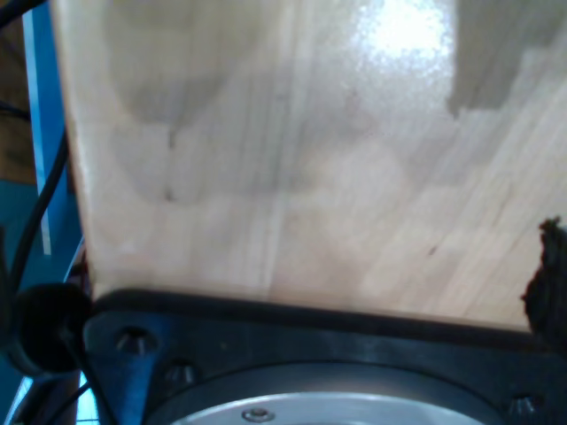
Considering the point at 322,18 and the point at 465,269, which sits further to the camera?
the point at 465,269

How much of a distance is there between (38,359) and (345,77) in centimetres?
11.8

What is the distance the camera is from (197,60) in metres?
0.099

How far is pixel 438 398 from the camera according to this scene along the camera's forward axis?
0.139m

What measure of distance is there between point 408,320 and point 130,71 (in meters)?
0.098

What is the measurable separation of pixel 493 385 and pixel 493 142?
0.082 metres

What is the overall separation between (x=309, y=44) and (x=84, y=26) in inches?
1.56

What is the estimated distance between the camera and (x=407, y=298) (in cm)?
14.4

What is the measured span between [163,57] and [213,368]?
92mm

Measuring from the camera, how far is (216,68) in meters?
0.100

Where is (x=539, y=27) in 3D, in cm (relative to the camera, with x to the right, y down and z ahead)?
(4.5, -3.3, 9.5)

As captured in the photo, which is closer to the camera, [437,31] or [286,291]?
[437,31]

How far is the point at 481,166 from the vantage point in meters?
0.115

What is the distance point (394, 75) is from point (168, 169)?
0.050 metres

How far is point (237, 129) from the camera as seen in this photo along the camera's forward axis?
0.109 metres

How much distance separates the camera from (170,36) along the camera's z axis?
0.096 metres

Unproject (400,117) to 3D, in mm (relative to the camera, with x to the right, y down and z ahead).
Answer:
(23, -19, 107)

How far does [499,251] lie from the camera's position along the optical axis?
13.2 centimetres

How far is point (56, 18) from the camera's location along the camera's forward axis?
0.311ft

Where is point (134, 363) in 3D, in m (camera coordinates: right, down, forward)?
(-0.042, 0.042, 0.154)
